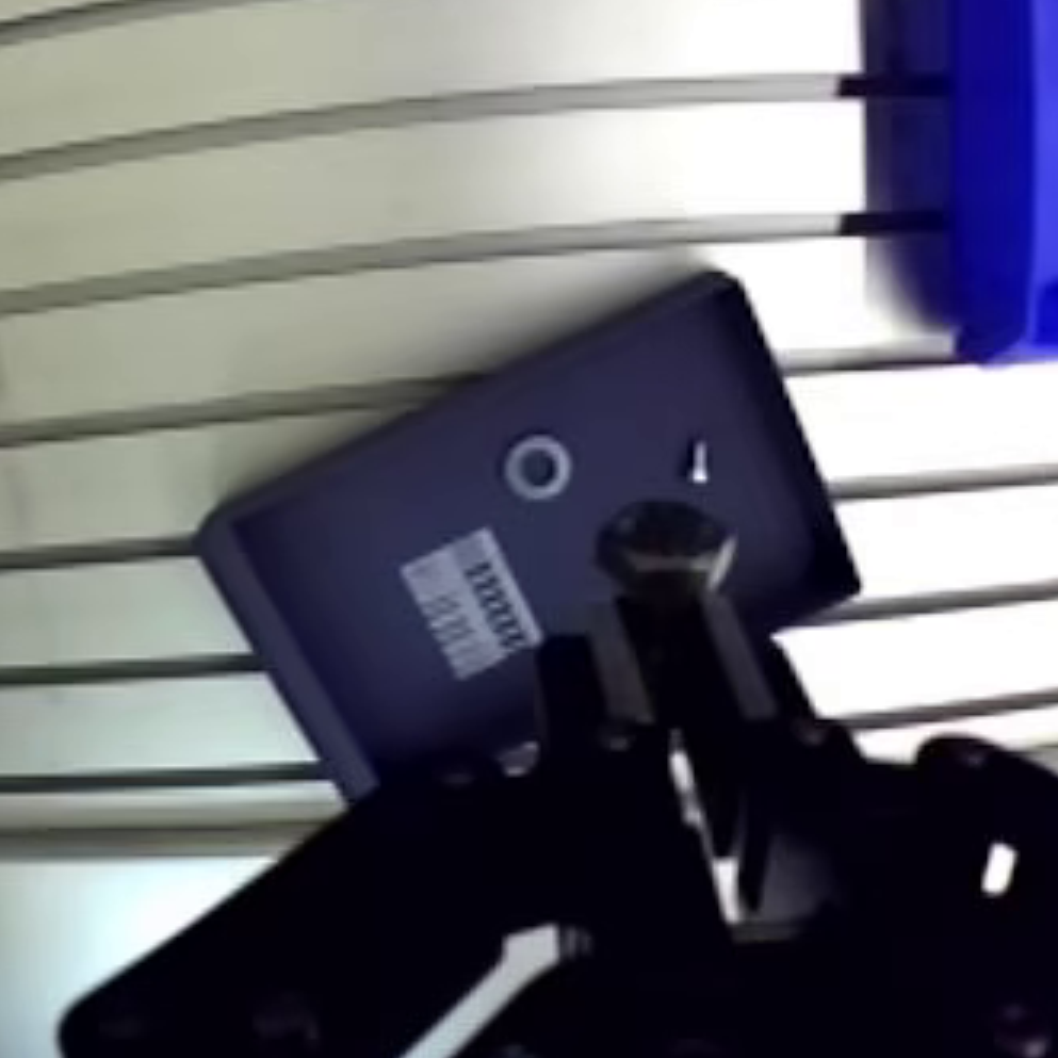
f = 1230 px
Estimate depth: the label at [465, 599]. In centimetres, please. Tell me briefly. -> Measured from the camera, the label at [465, 599] is 45.5 centimetres away.
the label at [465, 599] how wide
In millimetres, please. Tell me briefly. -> The label at [465, 599] is approximately 36 millimetres in width.
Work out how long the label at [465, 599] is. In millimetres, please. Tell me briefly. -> From one end to the other, the label at [465, 599] is roughly 51 millimetres.
